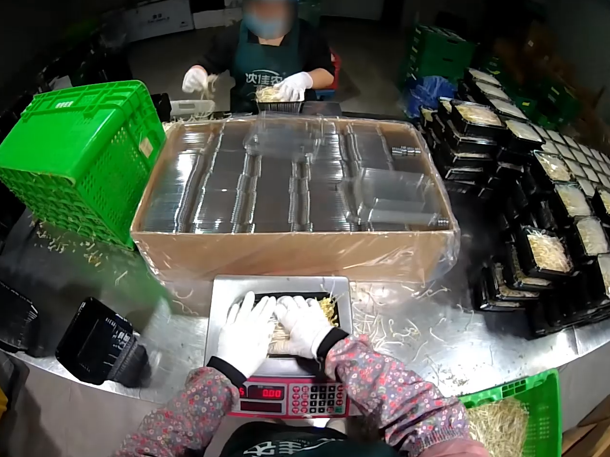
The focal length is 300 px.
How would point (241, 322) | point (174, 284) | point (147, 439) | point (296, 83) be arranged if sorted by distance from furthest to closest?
point (296, 83) → point (174, 284) → point (241, 322) → point (147, 439)

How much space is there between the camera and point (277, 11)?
0.81 meters

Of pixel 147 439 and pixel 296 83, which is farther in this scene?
pixel 296 83

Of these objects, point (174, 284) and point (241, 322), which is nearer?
point (241, 322)

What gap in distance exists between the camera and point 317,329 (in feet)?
1.48

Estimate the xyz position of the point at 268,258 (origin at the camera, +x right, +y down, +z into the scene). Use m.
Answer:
(-0.077, 0.064, 0.628)

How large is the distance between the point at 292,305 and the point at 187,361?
31.5 centimetres

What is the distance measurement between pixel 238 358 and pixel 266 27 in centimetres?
102.2

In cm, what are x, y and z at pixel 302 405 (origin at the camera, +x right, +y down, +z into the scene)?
(0.1, 36.0, 52.6)

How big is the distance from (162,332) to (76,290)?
340 millimetres

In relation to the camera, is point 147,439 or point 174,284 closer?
point 147,439

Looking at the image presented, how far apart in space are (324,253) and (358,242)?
7.8 centimetres

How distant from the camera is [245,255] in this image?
0.62 meters

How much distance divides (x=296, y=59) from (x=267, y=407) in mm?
1168

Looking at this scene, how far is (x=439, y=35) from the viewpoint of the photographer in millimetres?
2382

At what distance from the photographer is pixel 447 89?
89.45 inches

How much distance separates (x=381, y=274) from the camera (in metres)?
0.71

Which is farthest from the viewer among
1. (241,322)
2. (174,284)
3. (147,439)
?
(174,284)

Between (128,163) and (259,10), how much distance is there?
677 millimetres

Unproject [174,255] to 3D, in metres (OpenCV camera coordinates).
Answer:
(-0.291, 0.061, 0.615)

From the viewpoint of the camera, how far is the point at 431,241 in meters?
0.63

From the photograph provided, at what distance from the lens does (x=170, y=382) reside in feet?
1.85

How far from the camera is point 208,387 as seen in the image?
0.37 m
